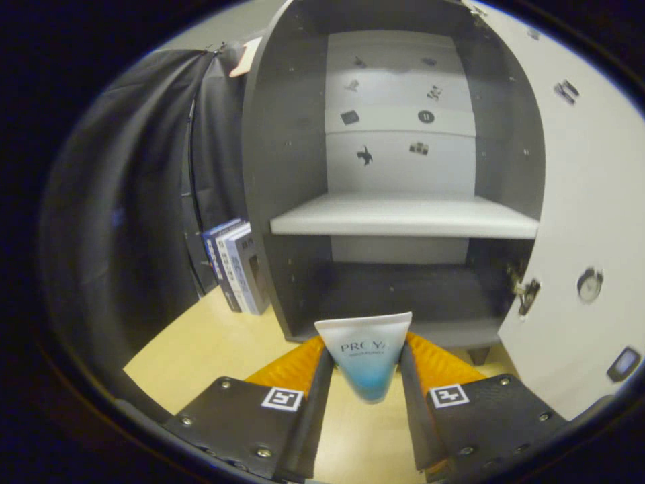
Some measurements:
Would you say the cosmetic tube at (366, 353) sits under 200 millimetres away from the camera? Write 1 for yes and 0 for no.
1
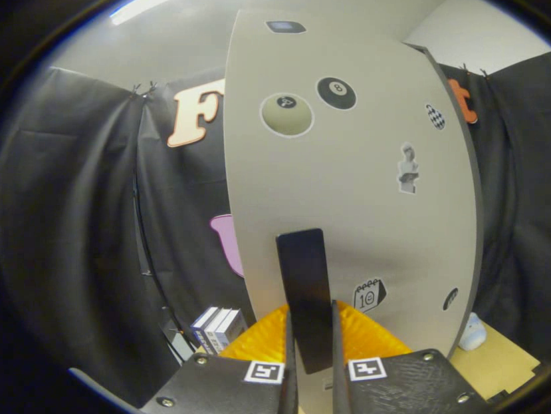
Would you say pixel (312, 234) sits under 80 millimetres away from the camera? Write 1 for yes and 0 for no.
0
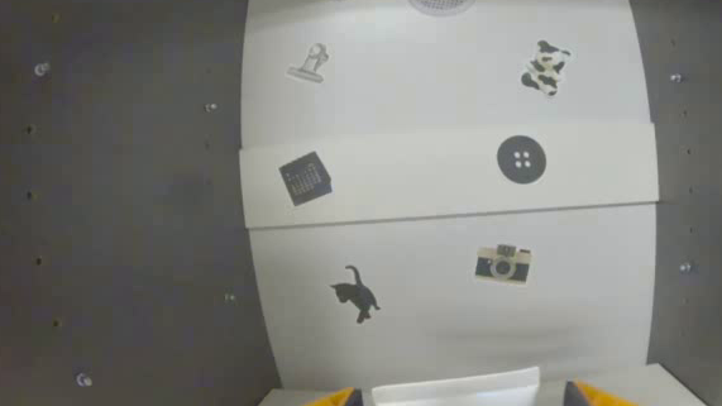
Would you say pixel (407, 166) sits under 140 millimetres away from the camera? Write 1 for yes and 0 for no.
0
